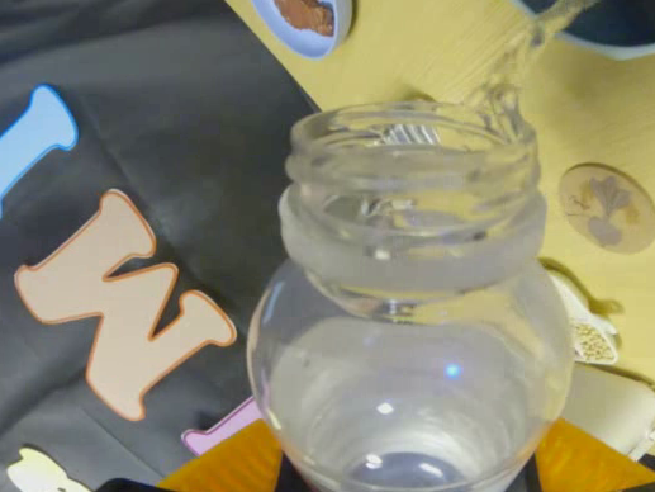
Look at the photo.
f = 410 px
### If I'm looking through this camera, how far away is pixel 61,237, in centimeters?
63.1 centimeters.

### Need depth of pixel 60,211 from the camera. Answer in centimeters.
63.3 centimeters.

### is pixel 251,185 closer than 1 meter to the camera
Yes.

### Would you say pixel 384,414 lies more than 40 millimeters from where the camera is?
Yes.

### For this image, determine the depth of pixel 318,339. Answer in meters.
0.079 meters.

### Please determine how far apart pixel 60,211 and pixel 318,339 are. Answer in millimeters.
743 millimeters.

